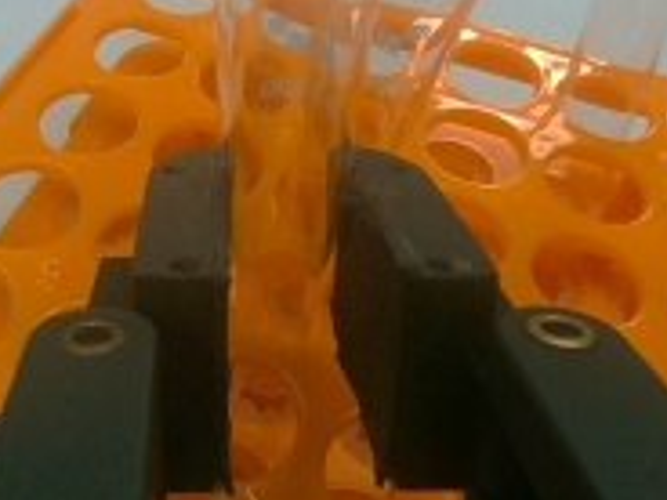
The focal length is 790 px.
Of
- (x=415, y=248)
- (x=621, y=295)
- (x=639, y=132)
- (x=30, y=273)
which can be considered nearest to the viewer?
(x=415, y=248)

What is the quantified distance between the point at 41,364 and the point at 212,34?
0.105 metres

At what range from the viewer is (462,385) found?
0.266 ft

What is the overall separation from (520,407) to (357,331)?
26mm

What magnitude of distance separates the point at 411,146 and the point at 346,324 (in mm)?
56

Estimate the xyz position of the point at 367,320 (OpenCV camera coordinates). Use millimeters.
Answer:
(3, 8, 88)

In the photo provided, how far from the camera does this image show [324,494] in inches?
3.98

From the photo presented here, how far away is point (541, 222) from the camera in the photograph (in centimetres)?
13.9

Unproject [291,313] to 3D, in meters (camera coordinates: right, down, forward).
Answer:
(-0.006, 0.008, 0.101)

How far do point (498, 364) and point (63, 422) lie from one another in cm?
3.9

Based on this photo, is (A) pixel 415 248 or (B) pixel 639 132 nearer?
(A) pixel 415 248

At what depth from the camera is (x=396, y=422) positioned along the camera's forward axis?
8.2cm

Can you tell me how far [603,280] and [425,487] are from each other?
66 millimetres

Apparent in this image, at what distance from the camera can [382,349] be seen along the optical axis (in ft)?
0.275

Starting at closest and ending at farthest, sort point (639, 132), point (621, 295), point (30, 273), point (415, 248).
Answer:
1. point (415, 248)
2. point (30, 273)
3. point (621, 295)
4. point (639, 132)

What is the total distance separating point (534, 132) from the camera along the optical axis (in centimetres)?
15.4

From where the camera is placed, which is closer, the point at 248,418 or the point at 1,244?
the point at 248,418

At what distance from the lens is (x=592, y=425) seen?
6.5 centimetres

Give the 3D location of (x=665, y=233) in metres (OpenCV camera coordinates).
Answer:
(0.055, -0.003, 0.142)

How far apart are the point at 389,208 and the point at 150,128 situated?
6.5 cm

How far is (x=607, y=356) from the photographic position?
2.92 inches

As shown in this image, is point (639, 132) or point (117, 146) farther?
point (639, 132)

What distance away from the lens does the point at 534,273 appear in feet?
0.439
